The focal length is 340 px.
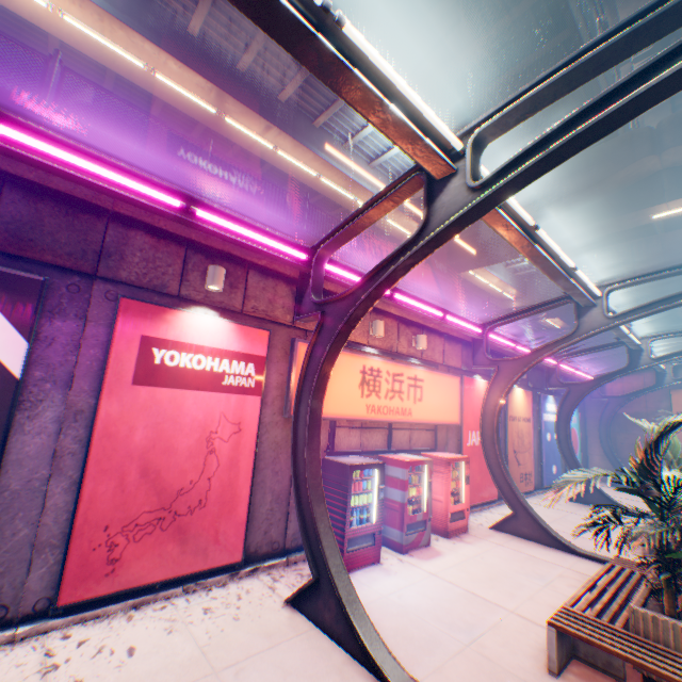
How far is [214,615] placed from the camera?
16.5 feet

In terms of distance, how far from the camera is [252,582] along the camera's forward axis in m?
6.03

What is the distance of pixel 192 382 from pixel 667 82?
22.6 feet

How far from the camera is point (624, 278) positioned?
8.74 m

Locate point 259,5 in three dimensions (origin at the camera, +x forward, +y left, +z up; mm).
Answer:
(2850, 681, 2801)

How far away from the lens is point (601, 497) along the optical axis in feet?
45.4

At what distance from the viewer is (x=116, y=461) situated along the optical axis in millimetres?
5082

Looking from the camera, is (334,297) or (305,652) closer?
(305,652)

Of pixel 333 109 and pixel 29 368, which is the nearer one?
pixel 29 368

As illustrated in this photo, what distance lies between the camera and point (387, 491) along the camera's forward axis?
8.33 m

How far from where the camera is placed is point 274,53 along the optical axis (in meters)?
12.3

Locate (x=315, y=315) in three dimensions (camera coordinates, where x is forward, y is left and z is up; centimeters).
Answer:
(638, 47, 47)

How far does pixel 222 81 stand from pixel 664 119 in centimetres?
1701

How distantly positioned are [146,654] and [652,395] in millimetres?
25681

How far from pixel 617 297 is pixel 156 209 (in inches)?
1043

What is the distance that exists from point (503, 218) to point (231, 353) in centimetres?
529

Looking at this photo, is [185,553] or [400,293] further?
[400,293]

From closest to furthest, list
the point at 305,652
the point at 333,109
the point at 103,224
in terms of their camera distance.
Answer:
the point at 305,652 → the point at 103,224 → the point at 333,109

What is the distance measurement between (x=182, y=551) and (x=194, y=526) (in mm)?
373

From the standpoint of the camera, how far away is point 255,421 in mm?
6617

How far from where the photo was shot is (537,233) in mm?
6309

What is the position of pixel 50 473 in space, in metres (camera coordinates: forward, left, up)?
(4.70, 4.00, -1.83)

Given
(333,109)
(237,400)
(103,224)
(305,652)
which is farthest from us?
(333,109)
